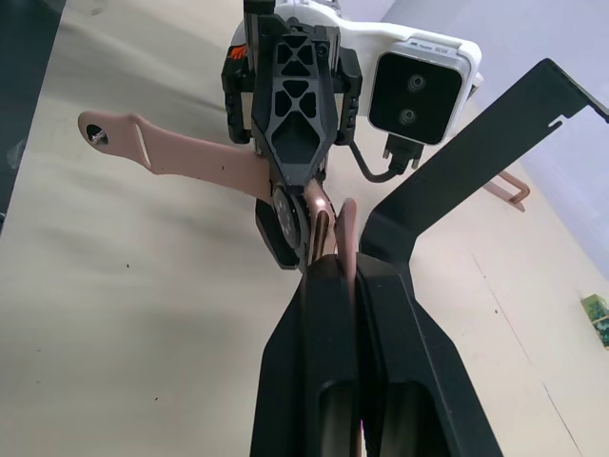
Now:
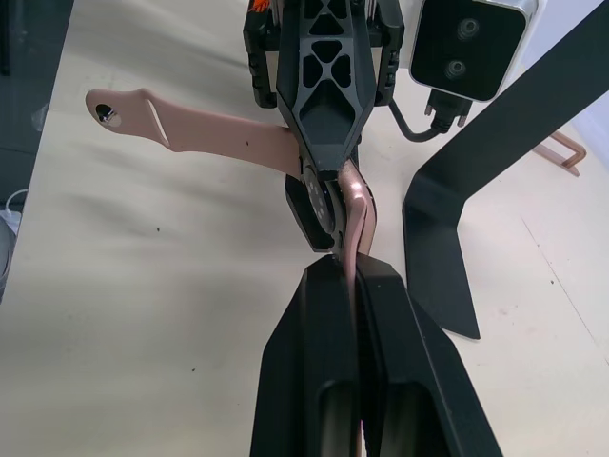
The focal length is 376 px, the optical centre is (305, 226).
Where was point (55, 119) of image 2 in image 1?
[32, 158]
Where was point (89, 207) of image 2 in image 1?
[63, 242]
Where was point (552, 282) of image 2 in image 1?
[496, 311]
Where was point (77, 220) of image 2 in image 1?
[50, 255]
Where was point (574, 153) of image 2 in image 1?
[519, 191]
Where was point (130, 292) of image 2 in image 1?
[99, 324]
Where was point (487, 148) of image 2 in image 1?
[434, 190]
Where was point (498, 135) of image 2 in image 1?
[442, 180]
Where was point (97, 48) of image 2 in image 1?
[75, 90]
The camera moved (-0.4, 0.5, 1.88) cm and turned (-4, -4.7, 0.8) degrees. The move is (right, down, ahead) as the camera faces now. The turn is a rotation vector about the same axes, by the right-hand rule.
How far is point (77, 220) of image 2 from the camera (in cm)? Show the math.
Match in image 1: (50, 255)
Lens distortion: small
Without the rotation = (50, 255) rotated by (4, 4.7, -0.8) degrees = (94, 231)
Parallax in x = 94 - 77 = 17 px
Pixels from centre = 94 - 305 = -211 px
Depth = (focal length * move right - pixels from centre * move ahead) / parallax = (376 * (-0.4) - (-211) * 1.88) / 17 = (-150.4 - (-396.68)) / 17 = 246.28 / 17 = 14.5 cm
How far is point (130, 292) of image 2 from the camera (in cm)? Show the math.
Match in image 1: (99, 324)
Lens distortion: small
Without the rotation = (99, 324) rotated by (4, 4.7, -0.8) degrees = (141, 296)
Parallax in x = 141 - 130 = 11 px
Pixels from centre = 141 - 305 = -164 px
Depth = (focal length * move right - pixels from centre * move ahead) / parallax = (376 * (-0.4) - (-164) * 1.88) / 11 = (-150.4 - (-308.32)) / 11 = 157.92 / 11 = 14.4 cm
